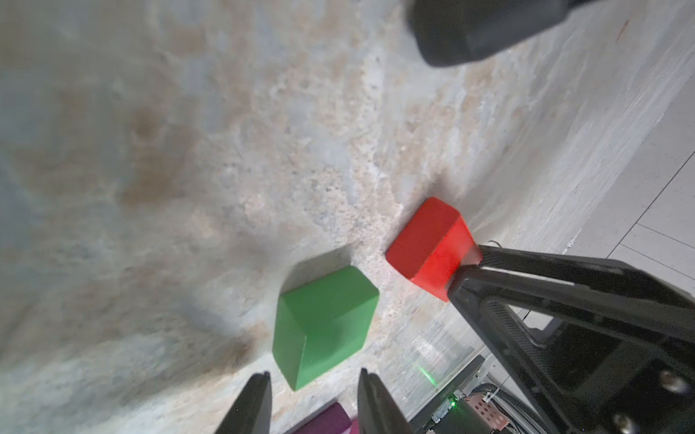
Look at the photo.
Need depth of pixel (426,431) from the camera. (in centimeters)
approximately 43.9 centimeters
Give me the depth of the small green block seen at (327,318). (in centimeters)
approximately 8.6 centimeters
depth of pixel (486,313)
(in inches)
approximately 5.6 inches
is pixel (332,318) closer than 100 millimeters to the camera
yes
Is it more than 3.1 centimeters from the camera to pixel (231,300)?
yes
